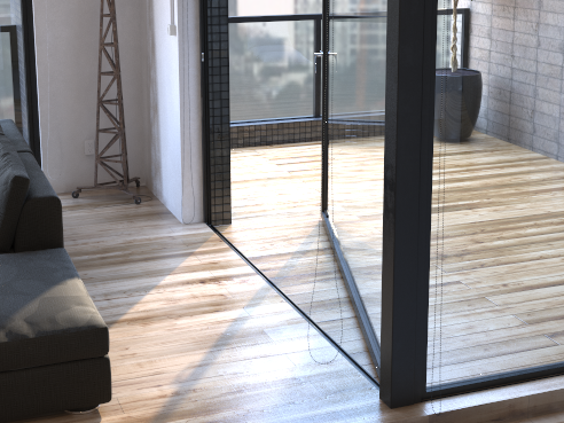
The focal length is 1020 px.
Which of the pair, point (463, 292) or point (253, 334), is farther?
point (253, 334)

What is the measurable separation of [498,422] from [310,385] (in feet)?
2.44

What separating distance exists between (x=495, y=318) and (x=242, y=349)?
1106 millimetres

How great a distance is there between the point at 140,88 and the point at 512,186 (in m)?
3.60

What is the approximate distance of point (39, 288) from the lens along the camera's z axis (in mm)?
4084

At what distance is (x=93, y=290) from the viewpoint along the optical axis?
5.12 metres

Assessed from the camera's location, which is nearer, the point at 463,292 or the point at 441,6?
the point at 441,6

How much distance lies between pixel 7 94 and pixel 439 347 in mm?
3847

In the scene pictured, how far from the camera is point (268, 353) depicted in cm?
439

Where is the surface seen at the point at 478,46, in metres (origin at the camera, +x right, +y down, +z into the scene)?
(0.72, -0.60, 3.67)

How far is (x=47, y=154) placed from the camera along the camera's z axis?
6686 mm

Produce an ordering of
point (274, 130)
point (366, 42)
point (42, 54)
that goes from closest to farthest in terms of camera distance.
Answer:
point (366, 42) → point (42, 54) → point (274, 130)

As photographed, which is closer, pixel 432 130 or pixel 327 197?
pixel 432 130

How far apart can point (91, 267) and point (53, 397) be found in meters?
1.70

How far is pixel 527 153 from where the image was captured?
3.87 m

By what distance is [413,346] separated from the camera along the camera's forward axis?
3.86 meters

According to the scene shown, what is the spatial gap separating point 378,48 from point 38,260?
1.72 meters

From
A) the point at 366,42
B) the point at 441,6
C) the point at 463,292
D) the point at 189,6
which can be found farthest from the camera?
the point at 189,6

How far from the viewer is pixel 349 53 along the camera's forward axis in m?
4.99

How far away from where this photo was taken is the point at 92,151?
22.5 ft

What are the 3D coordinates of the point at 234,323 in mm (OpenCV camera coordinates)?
(-217, 511, 4701)

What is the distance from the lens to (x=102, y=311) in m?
4.86

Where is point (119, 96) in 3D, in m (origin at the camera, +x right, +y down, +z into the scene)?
(-1.04, -0.74, 6.51)
